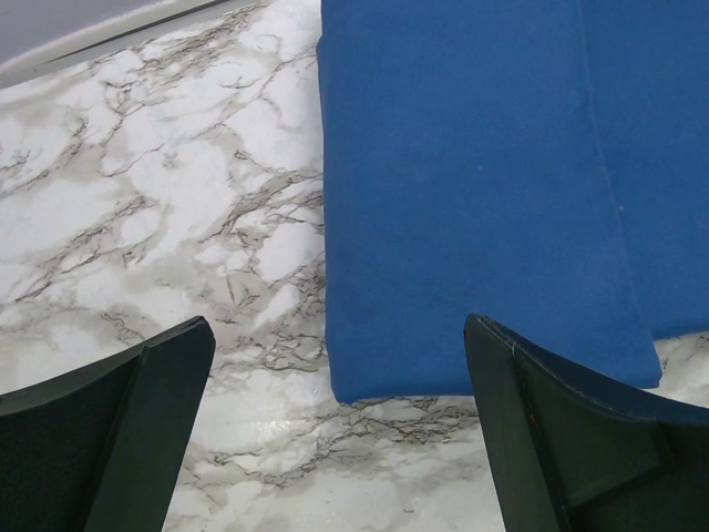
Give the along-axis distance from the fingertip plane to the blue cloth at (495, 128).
Something like 6 in.
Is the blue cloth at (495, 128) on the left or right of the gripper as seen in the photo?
Confirmed: right.
